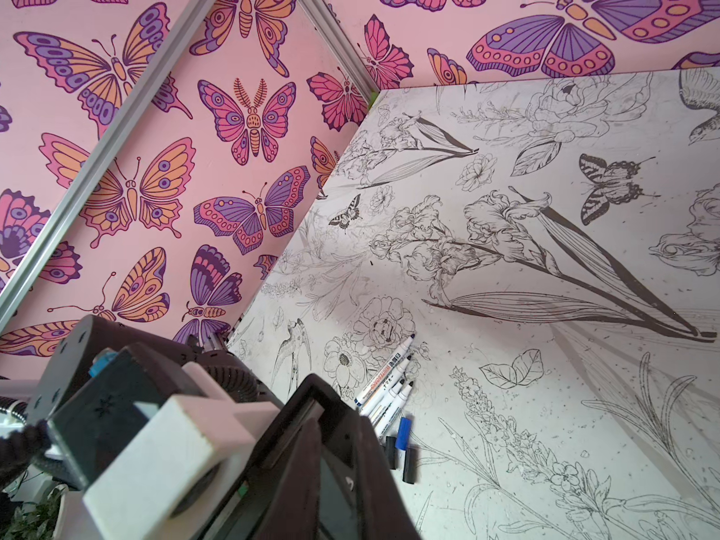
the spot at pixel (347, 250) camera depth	59.6 centimetres
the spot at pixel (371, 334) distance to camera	49.0 centimetres
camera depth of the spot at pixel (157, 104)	53.8 centimetres
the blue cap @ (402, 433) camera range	39.2 centimetres
